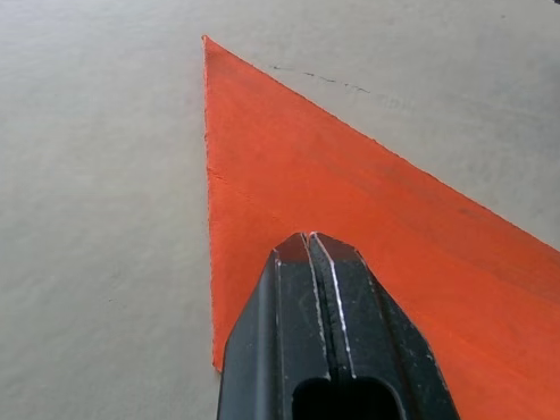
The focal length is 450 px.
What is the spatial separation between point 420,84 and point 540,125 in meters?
0.039

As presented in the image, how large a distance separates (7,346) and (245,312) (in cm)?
5.4

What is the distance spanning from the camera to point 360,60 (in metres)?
0.150

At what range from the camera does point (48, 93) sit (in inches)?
5.18

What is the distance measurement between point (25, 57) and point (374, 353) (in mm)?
141

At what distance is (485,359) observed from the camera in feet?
0.307

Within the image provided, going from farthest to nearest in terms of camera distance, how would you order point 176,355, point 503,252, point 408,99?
point 408,99, point 503,252, point 176,355

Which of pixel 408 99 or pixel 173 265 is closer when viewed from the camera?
pixel 173 265

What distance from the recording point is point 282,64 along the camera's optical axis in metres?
0.145

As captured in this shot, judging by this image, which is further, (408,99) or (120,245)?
(408,99)

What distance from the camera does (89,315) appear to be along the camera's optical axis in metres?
0.094

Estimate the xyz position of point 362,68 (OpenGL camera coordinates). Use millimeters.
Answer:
(27, 46, -148)

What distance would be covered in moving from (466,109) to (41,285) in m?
0.129

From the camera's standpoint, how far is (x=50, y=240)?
0.103 m

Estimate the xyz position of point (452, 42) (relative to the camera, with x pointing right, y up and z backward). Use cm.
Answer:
(6.1, 5.9, -16.0)

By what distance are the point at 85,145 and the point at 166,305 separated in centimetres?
5.4

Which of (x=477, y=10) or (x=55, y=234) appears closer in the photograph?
(x=55, y=234)

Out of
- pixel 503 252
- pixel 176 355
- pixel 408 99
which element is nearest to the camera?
pixel 176 355

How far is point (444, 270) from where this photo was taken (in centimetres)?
10.7

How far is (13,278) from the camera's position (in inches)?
3.84

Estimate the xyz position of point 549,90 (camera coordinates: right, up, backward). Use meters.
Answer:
(0.089, 0.040, -0.149)

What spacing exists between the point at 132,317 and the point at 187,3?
0.118 metres

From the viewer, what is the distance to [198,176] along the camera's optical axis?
4.54 inches
